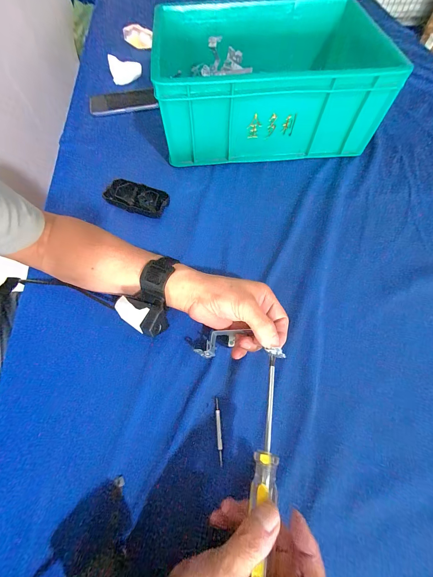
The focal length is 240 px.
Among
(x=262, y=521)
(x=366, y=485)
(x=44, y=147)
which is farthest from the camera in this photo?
(x=44, y=147)

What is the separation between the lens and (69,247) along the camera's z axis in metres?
0.317

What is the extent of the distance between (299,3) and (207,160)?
387mm

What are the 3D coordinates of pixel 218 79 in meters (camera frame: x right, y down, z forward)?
(0.002, -0.308, 0.356)

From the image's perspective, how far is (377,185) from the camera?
1.524 ft

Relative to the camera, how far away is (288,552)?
0.649 feet

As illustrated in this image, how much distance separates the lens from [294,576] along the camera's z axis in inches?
7.18

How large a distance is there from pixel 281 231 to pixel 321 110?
0.742 ft

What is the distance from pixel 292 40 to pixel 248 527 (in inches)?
33.47

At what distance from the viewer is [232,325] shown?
31.0 centimetres

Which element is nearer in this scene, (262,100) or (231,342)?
(231,342)

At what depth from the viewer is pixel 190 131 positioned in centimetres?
42.7

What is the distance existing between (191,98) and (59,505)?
1.888 ft

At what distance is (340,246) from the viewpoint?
0.503 m

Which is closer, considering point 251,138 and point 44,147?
point 251,138

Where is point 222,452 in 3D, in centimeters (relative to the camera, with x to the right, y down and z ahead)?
(0.7, 18.5, 27.2)

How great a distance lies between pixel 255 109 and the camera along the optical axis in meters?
0.408

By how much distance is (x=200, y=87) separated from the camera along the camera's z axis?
36.6 cm

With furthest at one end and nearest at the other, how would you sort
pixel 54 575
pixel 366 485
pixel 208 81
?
pixel 208 81
pixel 366 485
pixel 54 575

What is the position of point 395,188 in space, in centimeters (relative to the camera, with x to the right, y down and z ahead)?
(34.1, -18.9, 46.0)

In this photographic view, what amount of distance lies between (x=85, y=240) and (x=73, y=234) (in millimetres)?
19

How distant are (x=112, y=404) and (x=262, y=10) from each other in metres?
0.797

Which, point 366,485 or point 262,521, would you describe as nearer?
point 262,521
